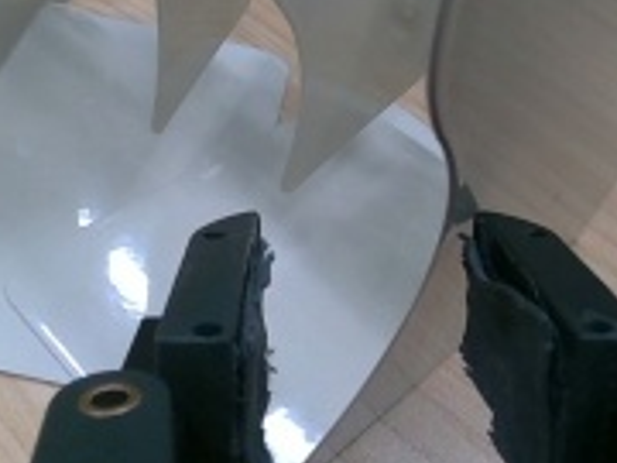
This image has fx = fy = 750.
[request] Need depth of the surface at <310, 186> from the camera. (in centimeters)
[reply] I'd say 21.4 centimetres.
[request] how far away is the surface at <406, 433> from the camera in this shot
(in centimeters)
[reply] Close to 16.8 centimetres.
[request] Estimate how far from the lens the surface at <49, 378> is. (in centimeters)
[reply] It's roughly 16.1 centimetres from the lens.
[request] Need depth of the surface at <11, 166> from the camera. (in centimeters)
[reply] 19.9 centimetres, roughly.
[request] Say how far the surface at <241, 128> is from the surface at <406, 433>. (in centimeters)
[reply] Best guess: 10.4 centimetres.
